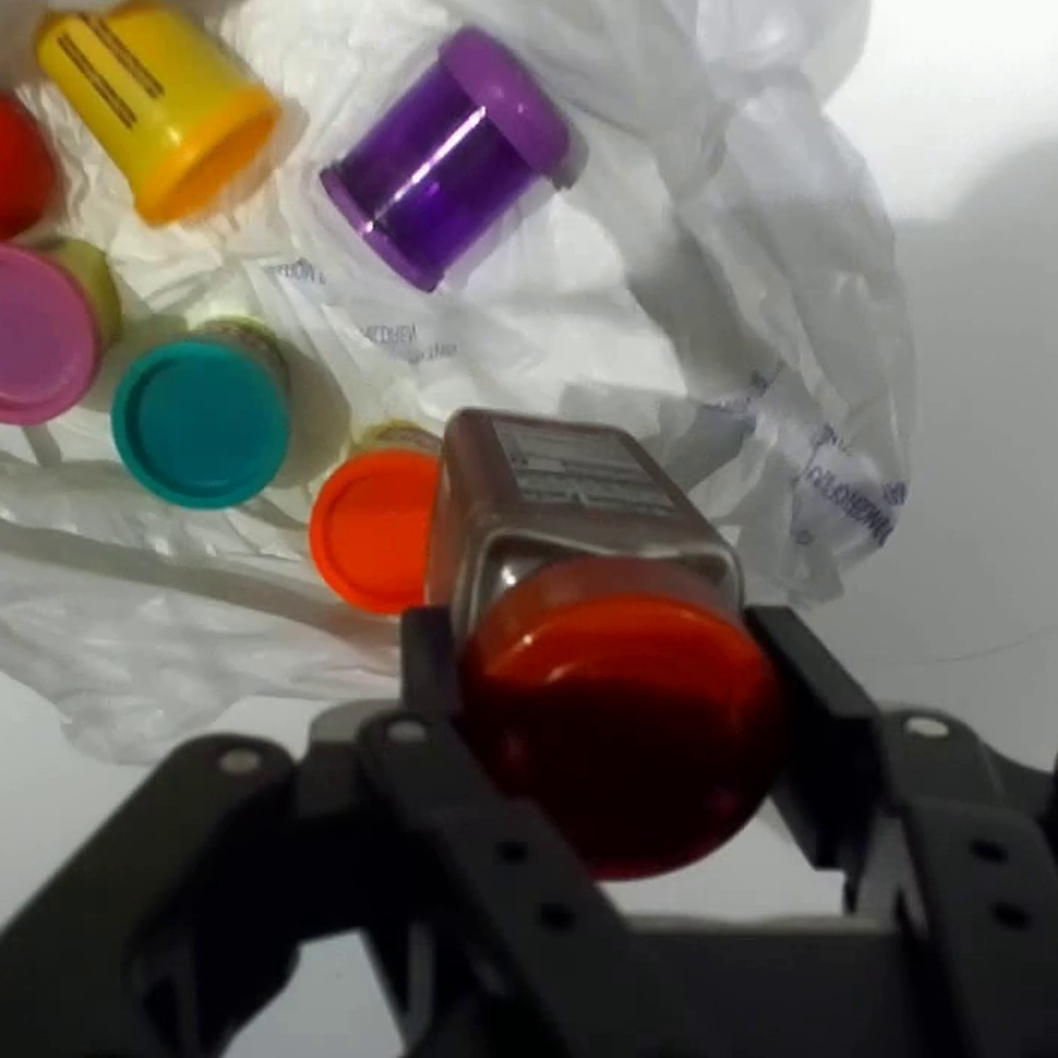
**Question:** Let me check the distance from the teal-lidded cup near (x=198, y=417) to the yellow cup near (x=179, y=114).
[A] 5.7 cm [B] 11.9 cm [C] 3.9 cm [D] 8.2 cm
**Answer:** D

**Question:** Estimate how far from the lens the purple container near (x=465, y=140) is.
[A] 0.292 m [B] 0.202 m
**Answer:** A

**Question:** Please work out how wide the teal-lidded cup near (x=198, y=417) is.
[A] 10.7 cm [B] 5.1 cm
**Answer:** B

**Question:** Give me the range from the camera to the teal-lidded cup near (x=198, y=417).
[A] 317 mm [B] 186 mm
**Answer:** A

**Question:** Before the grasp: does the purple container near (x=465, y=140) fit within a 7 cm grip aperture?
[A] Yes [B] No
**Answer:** A

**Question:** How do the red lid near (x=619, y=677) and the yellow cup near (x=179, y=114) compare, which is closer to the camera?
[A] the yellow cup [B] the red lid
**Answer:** B

